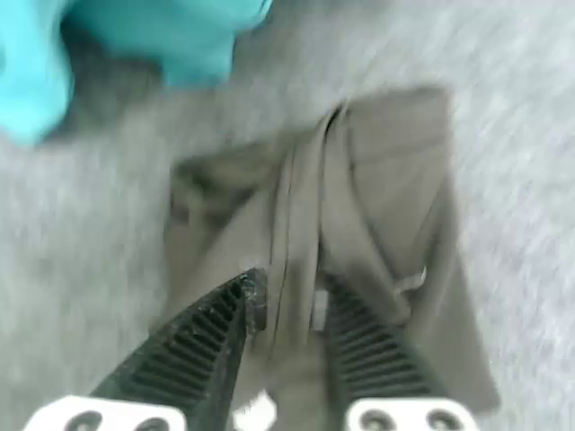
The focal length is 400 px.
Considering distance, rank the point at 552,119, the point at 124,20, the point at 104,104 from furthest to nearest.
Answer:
1. the point at 552,119
2. the point at 104,104
3. the point at 124,20

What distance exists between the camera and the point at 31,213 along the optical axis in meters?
0.175

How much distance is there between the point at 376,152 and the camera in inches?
7.20

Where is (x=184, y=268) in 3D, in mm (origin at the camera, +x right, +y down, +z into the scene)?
(-48, 22, 175)

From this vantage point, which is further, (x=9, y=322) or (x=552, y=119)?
(x=552, y=119)

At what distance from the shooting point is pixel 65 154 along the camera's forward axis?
0.176 m

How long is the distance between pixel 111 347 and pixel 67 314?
24mm

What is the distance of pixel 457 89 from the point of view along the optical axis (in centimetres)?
21.0

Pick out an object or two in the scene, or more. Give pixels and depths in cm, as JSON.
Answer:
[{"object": "crumpled dark olive cloth shirt", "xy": [386, 197], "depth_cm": 18.3}]

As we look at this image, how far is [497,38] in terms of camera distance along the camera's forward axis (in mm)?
213

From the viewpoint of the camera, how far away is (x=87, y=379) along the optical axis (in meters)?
0.186

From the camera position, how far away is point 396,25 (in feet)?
0.658

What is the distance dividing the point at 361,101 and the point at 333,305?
11.7cm

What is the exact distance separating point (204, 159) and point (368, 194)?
0.076 metres

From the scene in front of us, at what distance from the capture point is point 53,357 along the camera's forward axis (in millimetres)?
183

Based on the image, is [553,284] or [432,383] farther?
[553,284]

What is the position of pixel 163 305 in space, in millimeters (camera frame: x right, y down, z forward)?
(-62, 42, 189)

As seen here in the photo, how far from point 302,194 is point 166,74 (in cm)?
7.7
